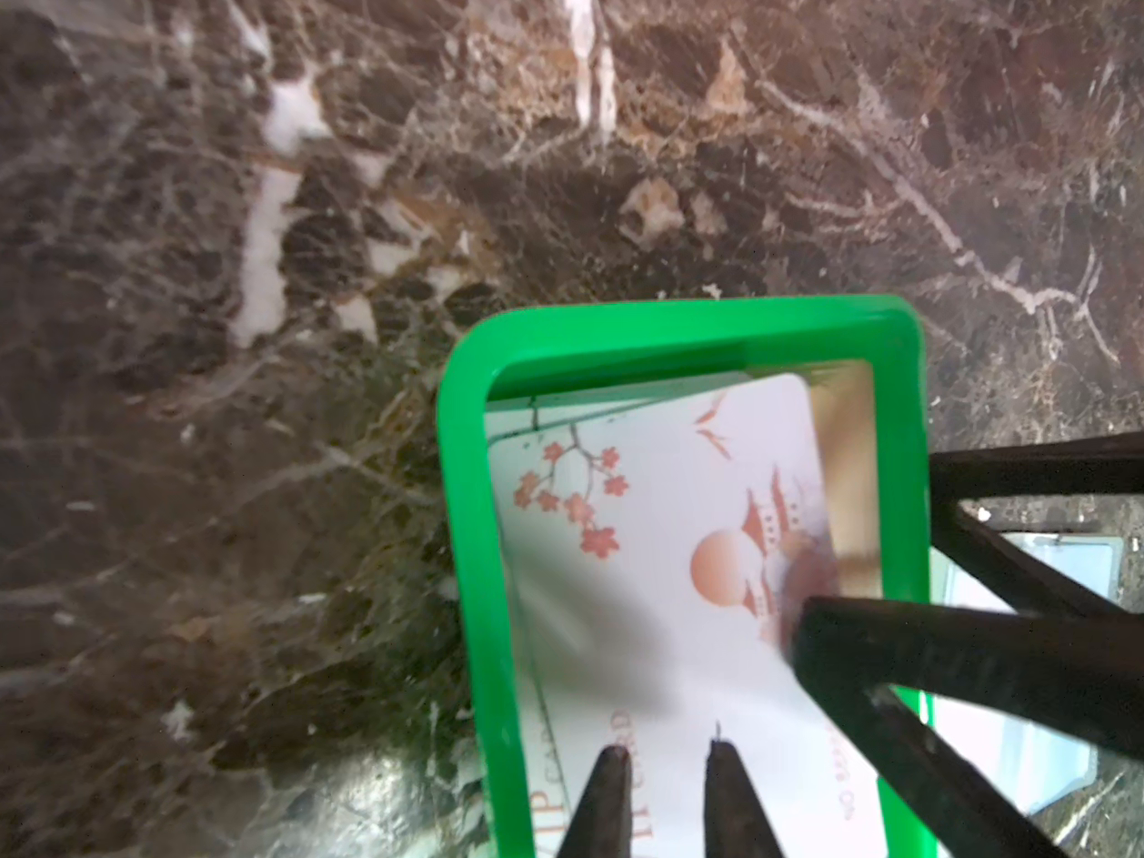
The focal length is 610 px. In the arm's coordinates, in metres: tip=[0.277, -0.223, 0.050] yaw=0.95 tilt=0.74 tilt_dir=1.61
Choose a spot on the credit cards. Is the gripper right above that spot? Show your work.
Credit cards: at (658, 580)
Where the gripper would land: (621, 750)
Error right in the image ≈ 0.004 m
Error up in the image ≈ 0.027 m
Image right, in the arm's axes = (cos(yaw), sin(yaw)) = (cos(0.95), sin(0.95)) = (0.582, 0.813)
Image up, in the arm's axes = (-sin(yaw), cos(yaw)) = (-0.813, 0.582)
Move = error right × image right + error up × image up = 0.004 × (0.582, 0.813) + 0.027 × (-0.813, 0.582) = (-0.020, 0.019) m
Target = tip + move = (0.277, -0.223) + (-0.020, 0.019) = (0.257, -0.204) m
Distance to move = √((-0.020)² + 0.019²) = 0.028 m
Lined up (within 0.02 m)? 0.028 ≥ 0.02, so no
